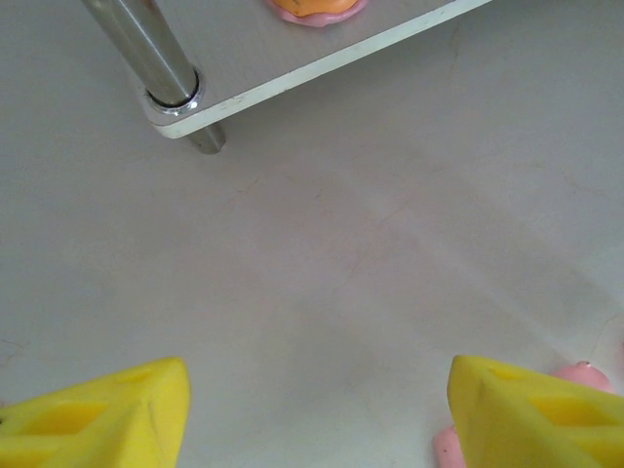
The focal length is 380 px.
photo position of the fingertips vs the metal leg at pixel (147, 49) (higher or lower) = Lower.
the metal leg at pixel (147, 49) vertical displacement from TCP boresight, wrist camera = Up by 0.073 meters.
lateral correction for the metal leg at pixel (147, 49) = Left.
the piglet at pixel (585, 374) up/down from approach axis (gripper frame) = Down by 0.097 meters.
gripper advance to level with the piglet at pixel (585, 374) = 0.094 meters.
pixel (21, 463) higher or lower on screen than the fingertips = Lower.
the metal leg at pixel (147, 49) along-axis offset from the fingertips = 0.104 meters.
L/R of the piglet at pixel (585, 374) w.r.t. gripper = Right.
